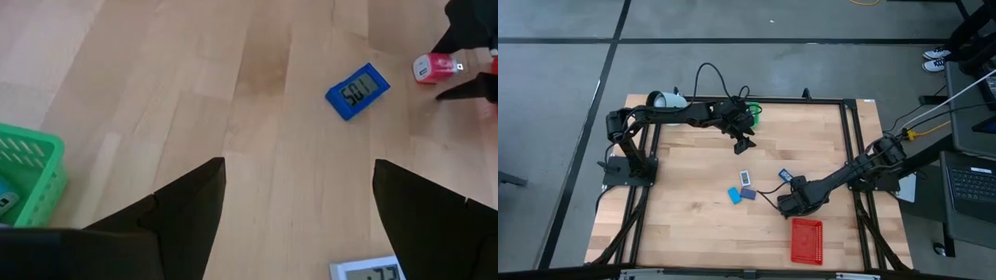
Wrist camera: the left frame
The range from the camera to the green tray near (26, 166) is 21.1 cm.
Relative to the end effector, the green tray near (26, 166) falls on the left.
